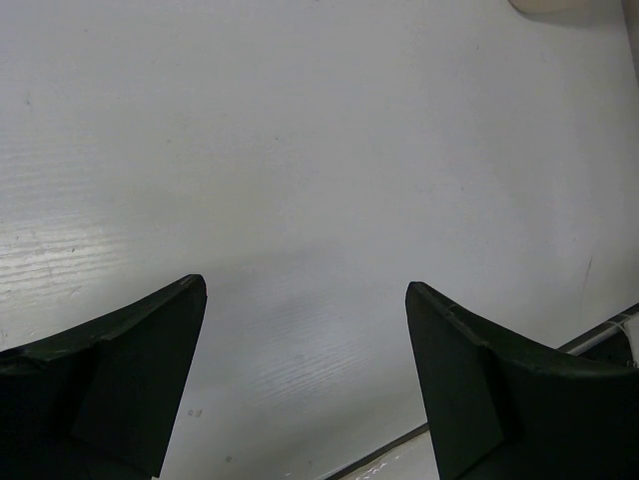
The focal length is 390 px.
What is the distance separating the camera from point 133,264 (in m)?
0.24

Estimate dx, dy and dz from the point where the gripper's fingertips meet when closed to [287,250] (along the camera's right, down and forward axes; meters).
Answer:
(-0.018, -0.012, 0.143)

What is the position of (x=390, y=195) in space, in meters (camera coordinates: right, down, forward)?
(0.062, -0.042, 0.343)

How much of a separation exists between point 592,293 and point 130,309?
21.23 inches

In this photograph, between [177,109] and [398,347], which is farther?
[398,347]

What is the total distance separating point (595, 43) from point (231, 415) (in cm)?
65.1

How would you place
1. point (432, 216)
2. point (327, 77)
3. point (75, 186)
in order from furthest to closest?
1. point (432, 216)
2. point (327, 77)
3. point (75, 186)

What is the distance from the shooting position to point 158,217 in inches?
9.93

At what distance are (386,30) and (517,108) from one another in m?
0.19

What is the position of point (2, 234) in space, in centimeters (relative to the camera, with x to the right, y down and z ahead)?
(-17.5, -0.5, 21.4)

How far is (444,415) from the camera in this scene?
0.339ft

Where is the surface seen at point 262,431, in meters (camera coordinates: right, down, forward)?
(-0.040, 0.130, 0.271)

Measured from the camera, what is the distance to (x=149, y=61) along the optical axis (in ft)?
0.85

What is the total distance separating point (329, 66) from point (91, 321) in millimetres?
290

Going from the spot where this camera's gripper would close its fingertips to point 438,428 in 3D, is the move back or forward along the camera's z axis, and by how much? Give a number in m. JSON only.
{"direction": "back", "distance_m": 0.041}

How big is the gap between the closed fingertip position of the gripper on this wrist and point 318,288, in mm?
153

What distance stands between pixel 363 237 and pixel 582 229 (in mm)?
327

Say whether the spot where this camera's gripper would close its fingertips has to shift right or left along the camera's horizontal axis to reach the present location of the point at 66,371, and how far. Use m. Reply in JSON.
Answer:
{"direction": "left", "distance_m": 0.039}

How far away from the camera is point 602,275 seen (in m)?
0.49

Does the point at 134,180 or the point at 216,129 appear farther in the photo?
the point at 216,129

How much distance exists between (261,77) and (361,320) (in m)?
0.20

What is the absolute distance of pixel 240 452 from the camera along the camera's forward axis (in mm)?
263

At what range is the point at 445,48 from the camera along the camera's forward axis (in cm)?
39.4

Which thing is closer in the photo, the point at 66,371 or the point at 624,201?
the point at 66,371

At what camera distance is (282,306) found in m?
0.29

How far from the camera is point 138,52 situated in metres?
0.26

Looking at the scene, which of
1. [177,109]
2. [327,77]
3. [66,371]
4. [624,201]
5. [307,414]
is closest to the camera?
[66,371]
